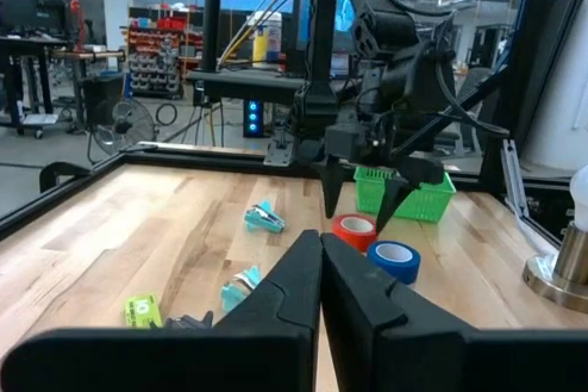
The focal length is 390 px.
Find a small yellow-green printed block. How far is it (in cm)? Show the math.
Position in the image: (142, 309)
Endpoints: (126, 314), (159, 310)
Apparent size = √((159 − 126)² + (314 − 310)²) = 33 px
Actual size ≈ 3.0 cm
Distance from the camera = focal length × actual size / apparent size = 390 × 3.0 / 33 = 35.5 cm
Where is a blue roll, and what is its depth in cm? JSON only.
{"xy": [393, 255], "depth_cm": 46.4}
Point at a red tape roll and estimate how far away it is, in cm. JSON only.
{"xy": [354, 226], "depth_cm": 53.2}
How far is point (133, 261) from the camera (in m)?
0.46
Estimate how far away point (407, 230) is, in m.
0.62
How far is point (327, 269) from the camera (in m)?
0.09
